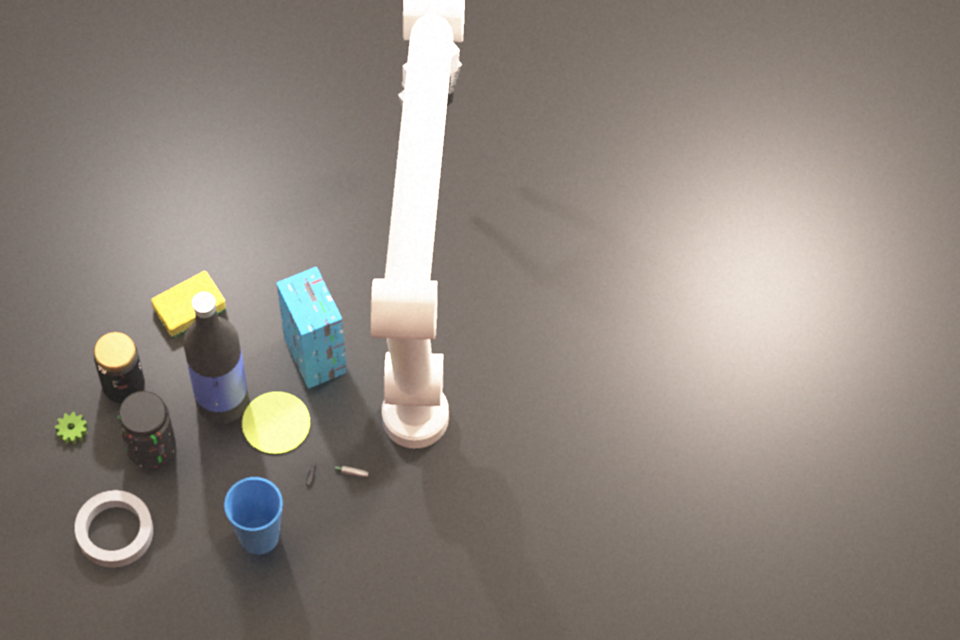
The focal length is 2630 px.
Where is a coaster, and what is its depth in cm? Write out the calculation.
Pixel: (276, 422)
Endpoints: (242, 423), (309, 423)
Apparent span = 309 - 242 = 67 px
True span: about 9.5 cm
Depth = focal length * true span / apparent span = 2630 * 9.5 / 67 = 372.9 cm
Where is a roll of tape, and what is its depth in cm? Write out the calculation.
Pixel: (106, 503)
Endpoints: (75, 529), (152, 529)
Apparent span = 152 - 75 = 77 px
True span: about 10.6 cm
Depth = focal length * true span / apparent span = 2630 * 10.6 / 77 = 362.1 cm
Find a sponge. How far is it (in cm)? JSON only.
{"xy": [180, 306], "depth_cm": 378.6}
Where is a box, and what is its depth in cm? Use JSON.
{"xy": [312, 327], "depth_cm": 361.5}
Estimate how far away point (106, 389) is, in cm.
371.8
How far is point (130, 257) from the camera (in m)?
3.86
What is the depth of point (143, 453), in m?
3.65
